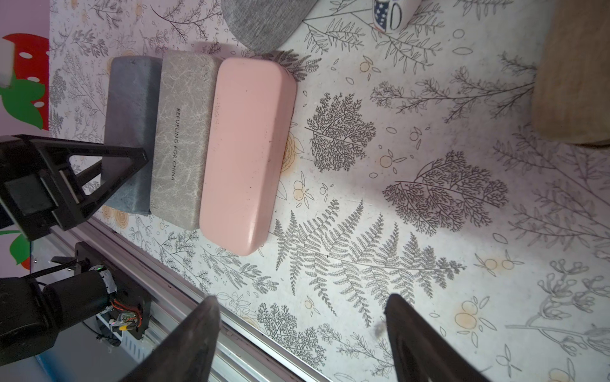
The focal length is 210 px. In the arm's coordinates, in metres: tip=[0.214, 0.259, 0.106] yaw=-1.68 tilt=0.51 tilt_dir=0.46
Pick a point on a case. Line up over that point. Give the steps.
Case: pixel (129, 109)
Where the gripper would land: (335, 246)
Gap right in the picture ≈ -0.228 m
Gap up in the picture ≈ 0.127 m
Picture right, in the arm's axes = (cos(yaw), sin(yaw)) = (cos(-1.68), sin(-1.68)) = (-0.109, -0.994)
Picture up, in the arm's axes = (-sin(yaw), cos(yaw)) = (0.994, -0.109)
Move = gap right × picture right + gap up × picture up = -0.228 × (-0.109, -0.994) + 0.127 × (0.994, -0.109) = (0.151, 0.213) m
New position = tip + move = (0.214, 0.259) + (0.151, 0.213) = (0.365, 0.472) m
Length of the move = √(0.151² + 0.213²) = 0.261 m
Lined up already (within 0.02 m)? 0.261 ≥ 0.02, so no
